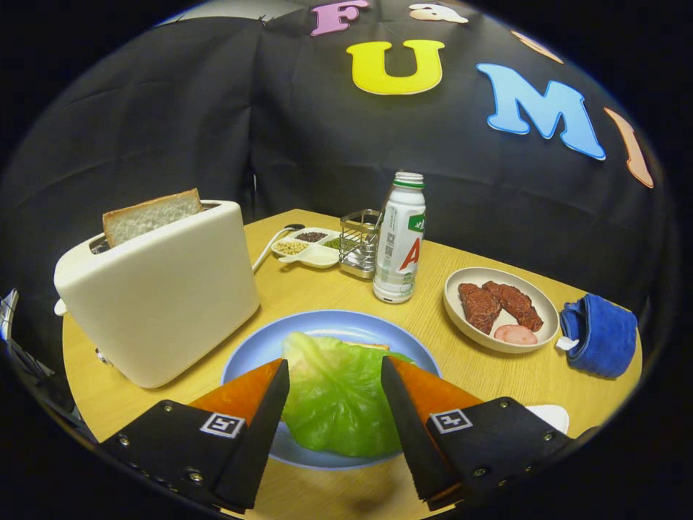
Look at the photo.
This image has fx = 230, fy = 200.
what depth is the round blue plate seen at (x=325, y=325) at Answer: ~0.256 metres.
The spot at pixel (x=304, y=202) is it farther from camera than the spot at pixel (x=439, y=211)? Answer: Yes.
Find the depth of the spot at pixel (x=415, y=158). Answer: ~0.531 metres.
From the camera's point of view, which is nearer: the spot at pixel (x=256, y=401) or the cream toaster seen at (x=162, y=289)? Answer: The spot at pixel (x=256, y=401).
